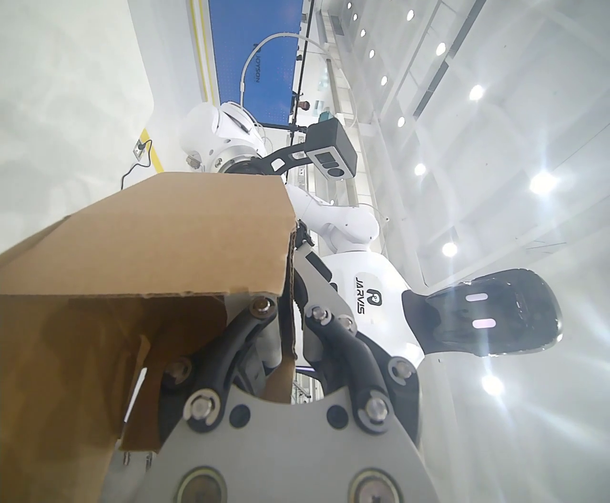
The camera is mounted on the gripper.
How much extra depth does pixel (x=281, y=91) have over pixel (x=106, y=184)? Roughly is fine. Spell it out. Eight feet
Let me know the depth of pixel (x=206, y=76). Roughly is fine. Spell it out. Nine feet
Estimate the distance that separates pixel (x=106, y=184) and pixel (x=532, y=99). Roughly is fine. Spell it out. Eighteen feet
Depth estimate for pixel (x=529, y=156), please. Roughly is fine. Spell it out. Eleven feet
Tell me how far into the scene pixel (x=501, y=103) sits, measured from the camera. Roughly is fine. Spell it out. Twelve feet
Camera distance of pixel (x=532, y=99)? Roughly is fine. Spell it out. Ten feet
